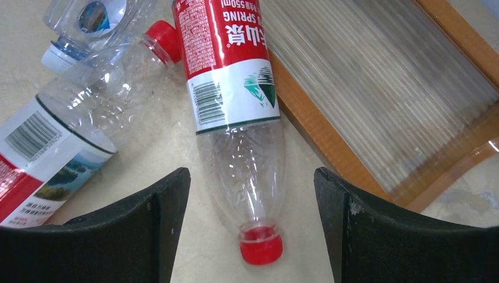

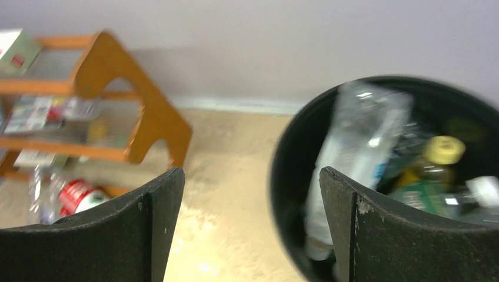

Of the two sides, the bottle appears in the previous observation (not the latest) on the left.
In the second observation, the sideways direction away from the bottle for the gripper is left.
